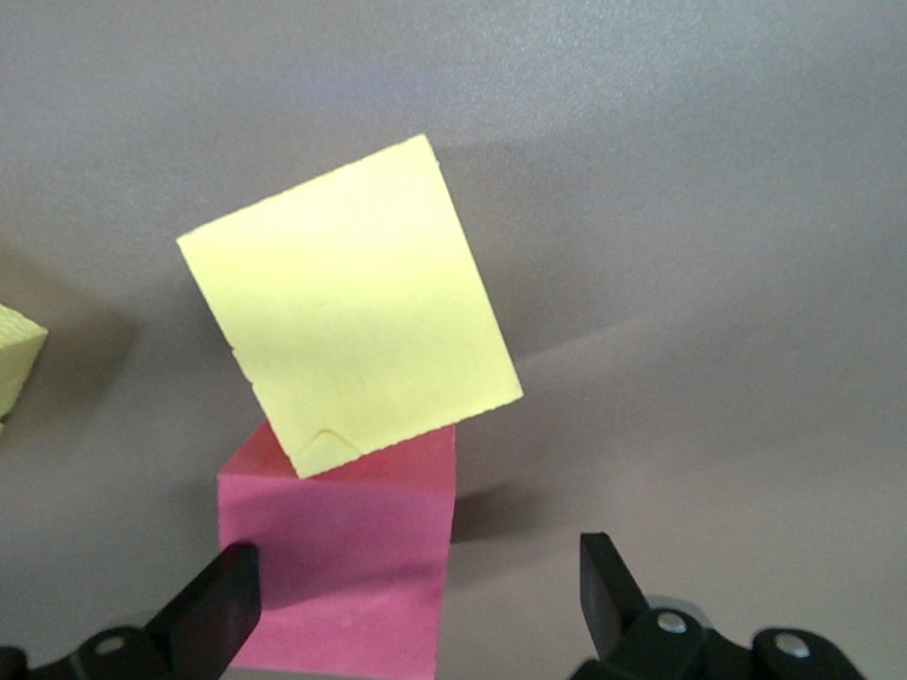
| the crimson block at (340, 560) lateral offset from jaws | left by 0.020 m |
